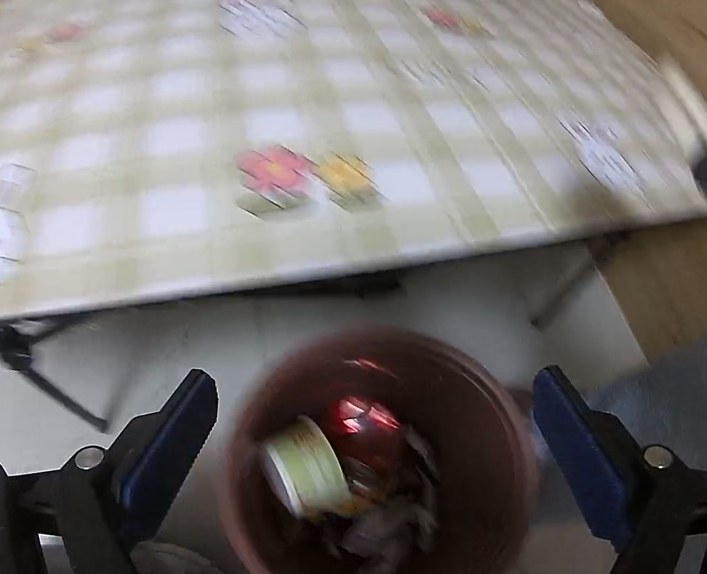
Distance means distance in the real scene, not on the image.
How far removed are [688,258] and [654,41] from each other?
1.486ft

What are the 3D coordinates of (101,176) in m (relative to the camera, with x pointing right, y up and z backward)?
(-0.152, 0.062, -0.212)

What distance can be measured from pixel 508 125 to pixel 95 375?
70.3 cm

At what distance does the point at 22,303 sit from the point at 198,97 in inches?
7.08

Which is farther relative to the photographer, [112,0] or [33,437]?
[33,437]

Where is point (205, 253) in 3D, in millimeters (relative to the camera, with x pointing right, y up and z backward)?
(-73, 16, -199)

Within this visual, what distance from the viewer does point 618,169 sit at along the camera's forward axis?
303mm

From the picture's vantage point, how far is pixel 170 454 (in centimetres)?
8.3

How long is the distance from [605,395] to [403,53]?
1.282ft

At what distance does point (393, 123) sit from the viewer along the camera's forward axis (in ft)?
0.90

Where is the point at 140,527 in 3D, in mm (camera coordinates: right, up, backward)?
(-43, -50, -67)

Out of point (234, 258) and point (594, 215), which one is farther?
point (594, 215)

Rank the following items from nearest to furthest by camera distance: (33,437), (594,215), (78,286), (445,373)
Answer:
(78,286)
(594,215)
(445,373)
(33,437)

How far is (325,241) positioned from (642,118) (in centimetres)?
42.2

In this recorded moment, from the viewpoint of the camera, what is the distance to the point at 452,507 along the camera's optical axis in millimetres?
423

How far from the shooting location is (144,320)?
67.8 cm

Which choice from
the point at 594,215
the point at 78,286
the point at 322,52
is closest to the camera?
the point at 78,286

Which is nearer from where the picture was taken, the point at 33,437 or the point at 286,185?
the point at 286,185

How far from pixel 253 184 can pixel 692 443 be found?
0.36 meters

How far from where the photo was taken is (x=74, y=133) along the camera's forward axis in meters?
0.23

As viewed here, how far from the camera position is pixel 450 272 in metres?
0.83

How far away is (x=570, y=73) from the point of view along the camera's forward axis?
1.283 ft

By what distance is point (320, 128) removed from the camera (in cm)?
25.9
